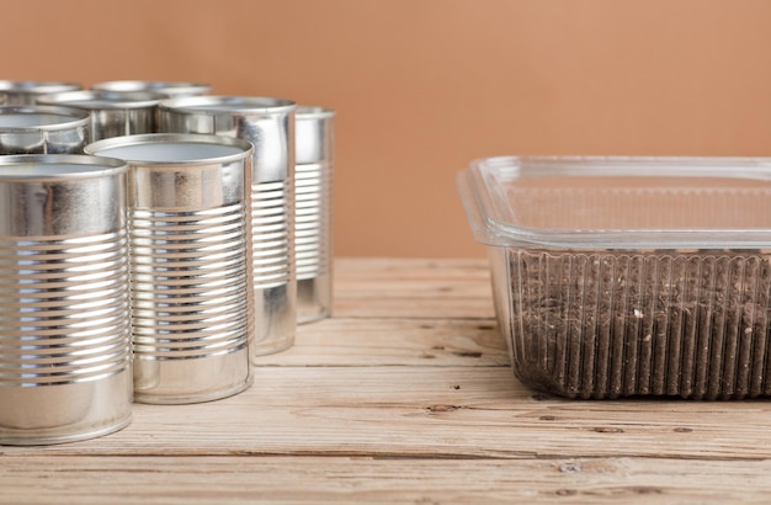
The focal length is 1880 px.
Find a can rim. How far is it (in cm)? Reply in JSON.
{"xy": [173, 139], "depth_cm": 85.9}
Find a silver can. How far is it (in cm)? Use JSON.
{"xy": [189, 264], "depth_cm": 81.8}
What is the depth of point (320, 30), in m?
1.163
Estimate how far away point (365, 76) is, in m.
1.170
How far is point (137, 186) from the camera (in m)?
0.810
